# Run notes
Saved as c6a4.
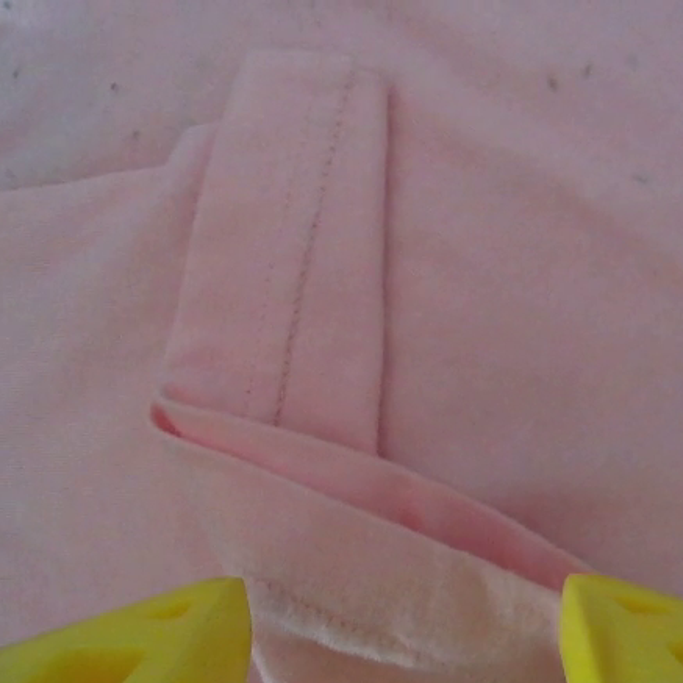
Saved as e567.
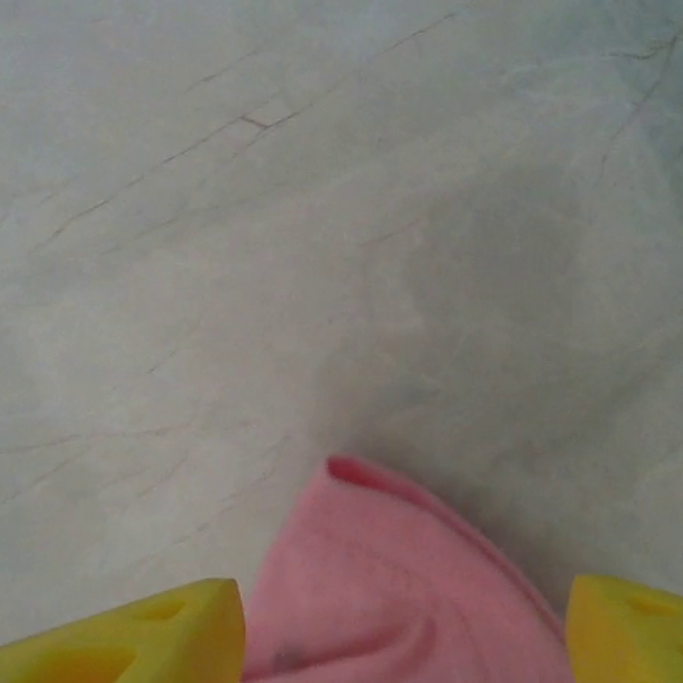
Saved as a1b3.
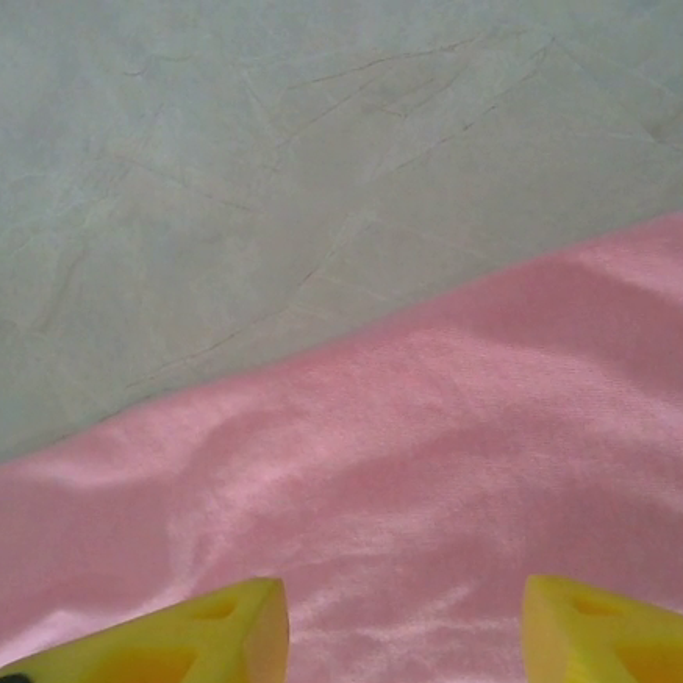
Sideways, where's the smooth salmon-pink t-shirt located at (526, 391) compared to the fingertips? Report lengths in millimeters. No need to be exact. right: 34 mm
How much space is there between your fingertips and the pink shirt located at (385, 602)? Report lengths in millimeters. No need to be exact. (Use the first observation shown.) 9 mm
